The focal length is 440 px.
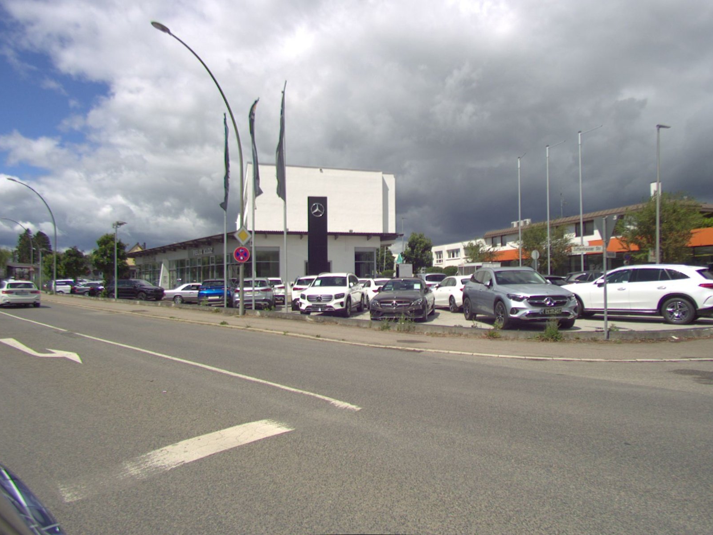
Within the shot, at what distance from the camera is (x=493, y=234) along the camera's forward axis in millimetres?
58650

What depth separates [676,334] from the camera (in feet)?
34.1

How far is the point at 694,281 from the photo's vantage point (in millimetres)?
11790

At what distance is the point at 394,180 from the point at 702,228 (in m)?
24.4

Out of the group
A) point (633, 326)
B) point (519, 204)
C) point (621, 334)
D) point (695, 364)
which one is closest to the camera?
point (695, 364)

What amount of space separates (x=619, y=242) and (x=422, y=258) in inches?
677

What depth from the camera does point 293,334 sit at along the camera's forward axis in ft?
40.6

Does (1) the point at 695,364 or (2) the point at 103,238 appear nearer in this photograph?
(1) the point at 695,364

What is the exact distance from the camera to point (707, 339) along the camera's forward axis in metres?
10.1

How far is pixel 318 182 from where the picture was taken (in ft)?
129

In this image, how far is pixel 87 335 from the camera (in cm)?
1220

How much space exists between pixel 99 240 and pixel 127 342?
2798cm

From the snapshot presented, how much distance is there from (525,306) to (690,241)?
25561 millimetres

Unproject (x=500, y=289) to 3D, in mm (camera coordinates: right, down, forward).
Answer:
(3765, 555, 11514)

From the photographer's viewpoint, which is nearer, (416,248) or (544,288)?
(544,288)

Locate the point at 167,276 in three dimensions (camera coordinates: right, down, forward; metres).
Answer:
(-23.21, 1.04, 55.22)

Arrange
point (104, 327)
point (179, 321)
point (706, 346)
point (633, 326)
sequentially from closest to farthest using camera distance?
point (706, 346) < point (633, 326) < point (104, 327) < point (179, 321)

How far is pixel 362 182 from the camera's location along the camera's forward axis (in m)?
40.5

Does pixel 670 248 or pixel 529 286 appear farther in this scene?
pixel 670 248

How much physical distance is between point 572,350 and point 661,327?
405 cm

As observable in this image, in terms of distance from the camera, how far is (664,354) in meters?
8.39

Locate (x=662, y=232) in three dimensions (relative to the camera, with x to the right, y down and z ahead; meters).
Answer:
(20.88, -2.35, 29.86)

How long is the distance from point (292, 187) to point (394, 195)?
9.75 m
